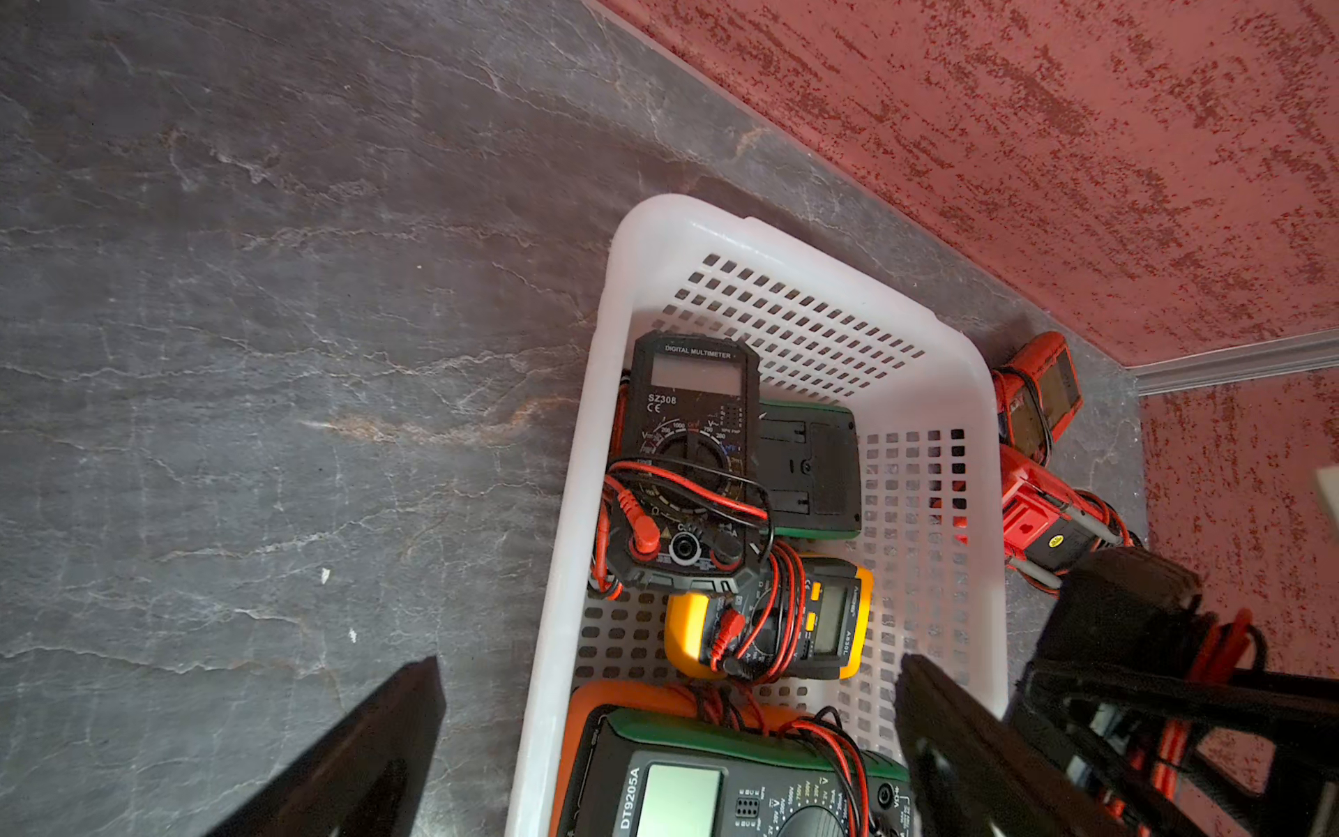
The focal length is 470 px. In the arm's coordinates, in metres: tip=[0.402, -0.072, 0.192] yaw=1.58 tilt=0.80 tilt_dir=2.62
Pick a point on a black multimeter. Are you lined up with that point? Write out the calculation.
Black multimeter: pixel (690, 416)
Where the gripper would land if it went straight down: (563, 615)
Error right in the image ≈ 0.065 m
Error up in the image ≈ 0.073 m
Image right, in the arm's axes = (cos(yaw), sin(yaw)) = (cos(1.58), sin(1.58)) = (-0.009, 1.000)
Image up, in the arm's axes = (-sin(yaw), cos(yaw)) = (-1.000, -0.009)
Move = error right × image right + error up × image up = 0.065 × (-0.009, 1.000) + 0.073 × (-1.000, -0.009) = (-0.074, 0.064) m
New position = tip + move = (0.402, -0.072) + (-0.074, 0.064) = (0.328, -0.008) m
Distance to move = √((-0.074)² + 0.064²) = 0.098 m
Lined up (within 0.02 m)? 0.098 ≥ 0.02, so no
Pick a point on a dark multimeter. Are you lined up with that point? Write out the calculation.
Dark multimeter: pixel (667, 777)
Where the gripper would land if it went straight down: (563, 615)
Error right in the image ≈ 0.052 m
Error up in the image ≈ -0.066 m
Image right, in the arm's axes = (cos(yaw), sin(yaw)) = (cos(1.58), sin(1.58)) = (-0.009, 1.000)
Image up, in the arm's axes = (-sin(yaw), cos(yaw)) = (-1.000, -0.009)
Move = error right × image right + error up × image up = 0.052 × (-0.009, 1.000) + (-0.066) × (-1.000, -0.009) = (0.066, 0.053) m
New position = tip + move = (0.402, -0.072) + (0.066, 0.053) = (0.468, -0.019) m
Distance to move = √(0.066² + 0.053²) = 0.085 m
Lined up (within 0.02 m)? 0.085 ≥ 0.02, so no
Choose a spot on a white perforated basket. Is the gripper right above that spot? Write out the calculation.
White perforated basket: pixel (708, 271)
Where the gripper would land if it went straight down: (563, 615)
Error right in the image ≈ 0.074 m
Error up in the image ≈ 0.144 m
Image right, in the arm's axes = (cos(yaw), sin(yaw)) = (cos(1.58), sin(1.58)) = (-0.009, 1.000)
Image up, in the arm's axes = (-sin(yaw), cos(yaw)) = (-1.000, -0.009)
Move = error right × image right + error up × image up = 0.074 × (-0.009, 1.000) + 0.144 × (-1.000, -0.009) = (-0.145, 0.073) m
New position = tip + move = (0.402, -0.072) + (-0.145, 0.073) = (0.257, 0.001) m
Distance to move = √((-0.145)² + 0.073²) = 0.162 m
Lined up (within 0.02 m)? 0.162 ≥ 0.02, so no
